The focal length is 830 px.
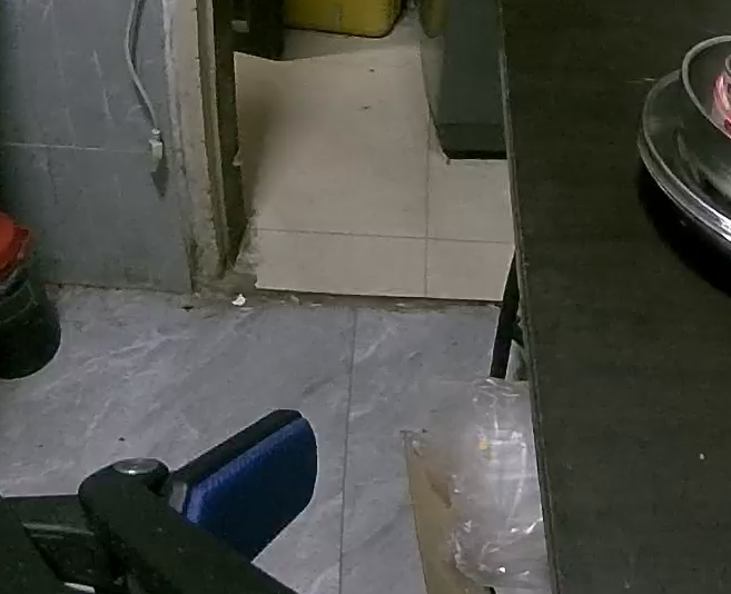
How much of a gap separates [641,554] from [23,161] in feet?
3.85

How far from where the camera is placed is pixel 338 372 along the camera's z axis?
4.157 ft

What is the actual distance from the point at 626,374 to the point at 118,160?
1.04 meters

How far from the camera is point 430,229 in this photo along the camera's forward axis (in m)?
1.49

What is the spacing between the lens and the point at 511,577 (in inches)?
27.41

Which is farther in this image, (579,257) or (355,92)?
(355,92)

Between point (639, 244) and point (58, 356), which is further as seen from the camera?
point (58, 356)

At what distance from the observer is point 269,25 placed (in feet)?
6.04

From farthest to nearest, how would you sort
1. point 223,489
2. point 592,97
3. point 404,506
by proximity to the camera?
1. point 404,506
2. point 592,97
3. point 223,489

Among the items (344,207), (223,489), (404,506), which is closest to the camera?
(223,489)

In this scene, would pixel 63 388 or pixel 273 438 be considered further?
pixel 63 388

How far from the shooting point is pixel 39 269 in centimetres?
135.5

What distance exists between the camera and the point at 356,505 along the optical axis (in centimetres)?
110.0

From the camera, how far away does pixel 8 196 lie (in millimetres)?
1248

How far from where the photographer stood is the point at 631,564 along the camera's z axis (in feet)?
0.78

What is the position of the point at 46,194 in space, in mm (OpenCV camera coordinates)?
(-514, -146, 1242)

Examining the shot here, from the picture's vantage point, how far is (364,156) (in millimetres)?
1631

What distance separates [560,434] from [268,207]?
1.28 metres

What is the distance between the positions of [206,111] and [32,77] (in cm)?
26.6

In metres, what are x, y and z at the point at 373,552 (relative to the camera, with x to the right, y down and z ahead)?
(-0.002, 0.330, 1.048)

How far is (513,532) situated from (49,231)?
3.056 feet

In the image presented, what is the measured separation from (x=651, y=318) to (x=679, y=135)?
8.7 cm

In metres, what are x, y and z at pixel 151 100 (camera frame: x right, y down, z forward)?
(-0.309, -0.262, 1.119)
